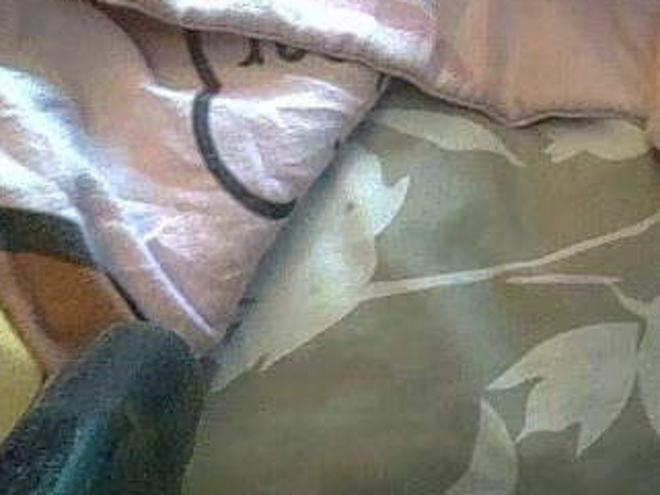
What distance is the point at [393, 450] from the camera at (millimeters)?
Roughly 240 mm from the viewpoint.
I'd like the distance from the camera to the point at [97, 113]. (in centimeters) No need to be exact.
Looks like 21 cm.
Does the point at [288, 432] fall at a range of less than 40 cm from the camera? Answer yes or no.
yes
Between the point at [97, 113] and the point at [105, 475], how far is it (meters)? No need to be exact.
Close to 0.16 m.
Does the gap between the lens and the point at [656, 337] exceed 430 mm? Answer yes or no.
no
